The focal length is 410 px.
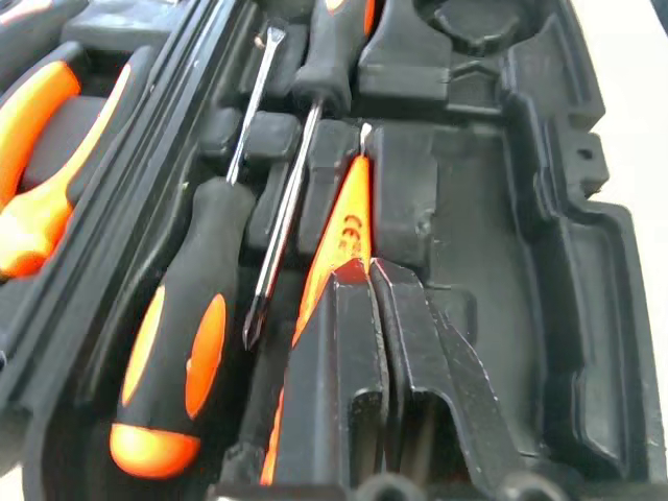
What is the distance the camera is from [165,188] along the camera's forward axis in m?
0.129

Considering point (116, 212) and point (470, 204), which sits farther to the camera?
point (470, 204)

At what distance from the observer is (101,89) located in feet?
0.561

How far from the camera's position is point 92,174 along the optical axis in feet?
0.428

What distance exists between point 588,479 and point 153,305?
0.385ft

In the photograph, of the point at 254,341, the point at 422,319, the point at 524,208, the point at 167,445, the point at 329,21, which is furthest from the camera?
the point at 329,21

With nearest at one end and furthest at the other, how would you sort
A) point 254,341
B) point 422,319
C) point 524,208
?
point 422,319
point 254,341
point 524,208

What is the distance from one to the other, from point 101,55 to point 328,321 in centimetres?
17.1

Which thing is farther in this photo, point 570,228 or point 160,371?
point 570,228

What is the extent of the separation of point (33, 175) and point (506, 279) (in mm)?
163

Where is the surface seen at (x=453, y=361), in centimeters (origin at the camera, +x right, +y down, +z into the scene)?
(1.8, 1.7, 6.2)

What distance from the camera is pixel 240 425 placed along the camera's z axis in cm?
10.6

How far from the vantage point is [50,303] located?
0.350 ft

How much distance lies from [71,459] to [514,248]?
136 mm

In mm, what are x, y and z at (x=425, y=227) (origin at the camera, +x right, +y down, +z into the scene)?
(27, -8, 122)

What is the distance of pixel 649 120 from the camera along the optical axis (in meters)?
0.165

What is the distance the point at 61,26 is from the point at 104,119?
0.073 metres

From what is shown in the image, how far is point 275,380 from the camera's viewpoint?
10.7 centimetres

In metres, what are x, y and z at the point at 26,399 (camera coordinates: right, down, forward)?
(-0.073, 0.035, 0.096)

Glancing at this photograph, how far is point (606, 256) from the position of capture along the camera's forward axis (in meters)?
0.115

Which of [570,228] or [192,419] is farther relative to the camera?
[570,228]

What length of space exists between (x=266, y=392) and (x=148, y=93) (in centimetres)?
11.1

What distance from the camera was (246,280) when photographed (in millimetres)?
123
